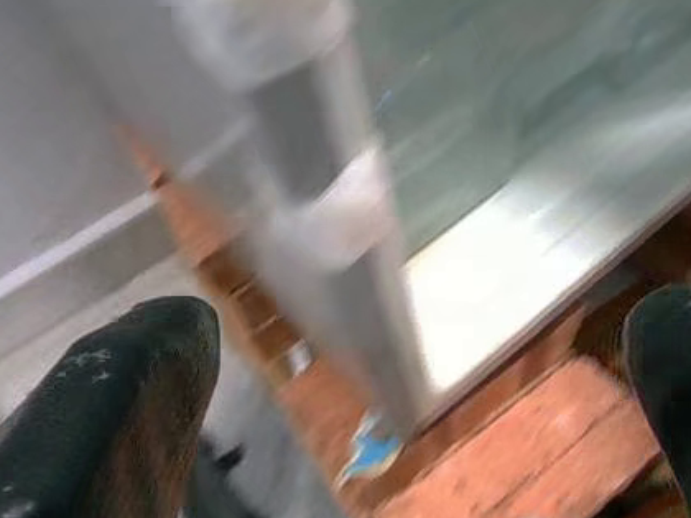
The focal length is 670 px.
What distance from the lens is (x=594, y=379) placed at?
45.9 centimetres

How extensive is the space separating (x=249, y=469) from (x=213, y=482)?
4.0cm

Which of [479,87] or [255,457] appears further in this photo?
[255,457]

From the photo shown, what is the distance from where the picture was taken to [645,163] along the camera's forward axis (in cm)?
42.0

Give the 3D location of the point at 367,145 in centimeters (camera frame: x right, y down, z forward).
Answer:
(0.6, -3.2, 19.0)

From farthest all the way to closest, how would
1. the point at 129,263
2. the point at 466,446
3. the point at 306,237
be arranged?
1. the point at 129,263
2. the point at 466,446
3. the point at 306,237

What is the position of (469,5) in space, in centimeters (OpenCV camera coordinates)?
(6.0, -12.1, 32.4)

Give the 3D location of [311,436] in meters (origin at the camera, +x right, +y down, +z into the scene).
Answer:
(-0.022, 0.116, 0.436)

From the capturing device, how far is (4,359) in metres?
0.788

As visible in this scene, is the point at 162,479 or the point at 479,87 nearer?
the point at 162,479

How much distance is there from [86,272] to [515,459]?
0.553 metres

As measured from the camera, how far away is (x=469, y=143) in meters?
0.399

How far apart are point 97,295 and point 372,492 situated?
50.5cm

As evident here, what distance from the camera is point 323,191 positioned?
18.8cm

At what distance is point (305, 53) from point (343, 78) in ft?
0.054

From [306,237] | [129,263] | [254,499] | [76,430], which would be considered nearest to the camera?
[76,430]

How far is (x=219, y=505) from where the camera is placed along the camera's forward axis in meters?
0.664

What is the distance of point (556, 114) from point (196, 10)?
349 mm

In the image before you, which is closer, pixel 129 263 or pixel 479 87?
pixel 479 87

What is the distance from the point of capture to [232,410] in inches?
28.66

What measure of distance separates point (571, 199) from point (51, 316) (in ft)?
2.030

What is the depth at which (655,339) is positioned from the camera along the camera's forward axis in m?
0.089

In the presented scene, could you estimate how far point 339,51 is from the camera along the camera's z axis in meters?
0.160
